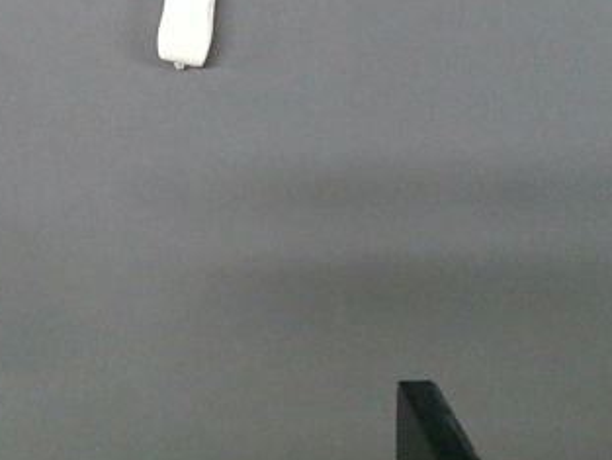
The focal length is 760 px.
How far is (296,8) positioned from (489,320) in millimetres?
285

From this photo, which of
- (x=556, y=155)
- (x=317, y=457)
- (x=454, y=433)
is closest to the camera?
(x=454, y=433)

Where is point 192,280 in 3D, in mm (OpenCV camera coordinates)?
(-89, 39, 588)

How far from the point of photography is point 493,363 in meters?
0.633

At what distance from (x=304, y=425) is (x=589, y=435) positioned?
233mm

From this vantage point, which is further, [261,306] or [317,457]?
[317,457]

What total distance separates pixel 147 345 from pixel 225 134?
0.180 meters

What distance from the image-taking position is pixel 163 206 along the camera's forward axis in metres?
0.568

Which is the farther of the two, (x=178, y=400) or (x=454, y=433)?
(x=178, y=400)

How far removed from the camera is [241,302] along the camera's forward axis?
597 mm

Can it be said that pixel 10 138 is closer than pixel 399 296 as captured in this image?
Yes

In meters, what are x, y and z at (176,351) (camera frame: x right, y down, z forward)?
(-0.103, 0.095, 0.605)

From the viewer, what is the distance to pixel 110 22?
20.56 inches

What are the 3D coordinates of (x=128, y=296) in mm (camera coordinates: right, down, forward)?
(-139, 51, 587)

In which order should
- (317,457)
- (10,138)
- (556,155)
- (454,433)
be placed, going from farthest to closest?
(317,457), (556,155), (10,138), (454,433)

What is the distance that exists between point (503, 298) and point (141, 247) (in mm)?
283

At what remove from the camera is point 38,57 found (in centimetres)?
52.4

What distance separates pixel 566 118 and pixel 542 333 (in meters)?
0.172

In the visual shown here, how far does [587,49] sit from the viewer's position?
0.561 m

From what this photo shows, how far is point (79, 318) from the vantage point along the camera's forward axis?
23.18 inches

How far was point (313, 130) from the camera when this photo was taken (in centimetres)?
56.1

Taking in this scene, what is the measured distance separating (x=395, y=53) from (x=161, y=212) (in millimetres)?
210

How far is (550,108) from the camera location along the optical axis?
0.573 m
